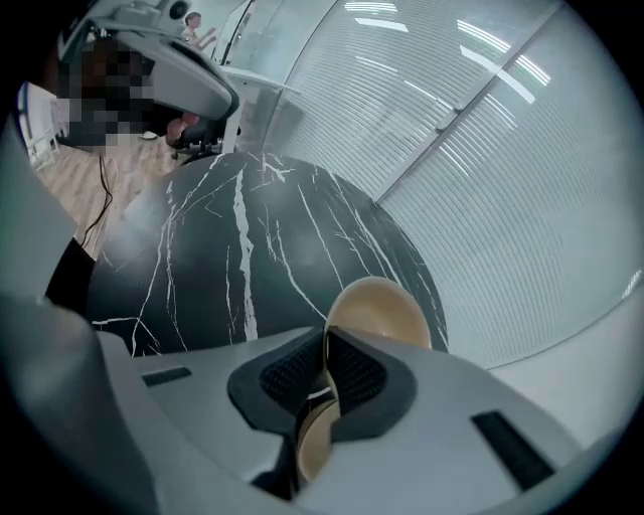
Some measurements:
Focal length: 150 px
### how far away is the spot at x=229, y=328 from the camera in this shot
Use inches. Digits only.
5.8

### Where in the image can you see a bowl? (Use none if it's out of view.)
x=382, y=307

